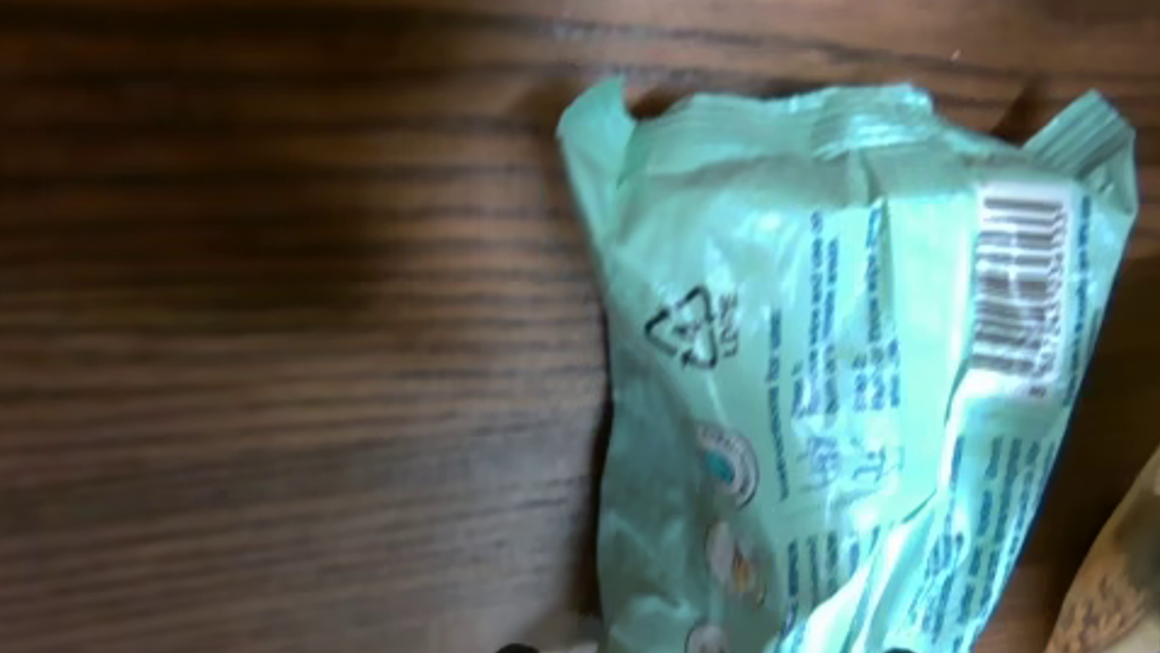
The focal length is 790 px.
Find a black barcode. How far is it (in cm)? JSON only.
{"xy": [1025, 212], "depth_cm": 10.1}
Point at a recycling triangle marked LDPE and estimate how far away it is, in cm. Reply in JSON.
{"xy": [680, 331], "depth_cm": 9.1}
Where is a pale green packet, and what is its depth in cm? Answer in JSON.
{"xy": [857, 258], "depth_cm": 9.3}
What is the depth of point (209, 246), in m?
0.10
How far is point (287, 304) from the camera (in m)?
0.11
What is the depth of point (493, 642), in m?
0.15
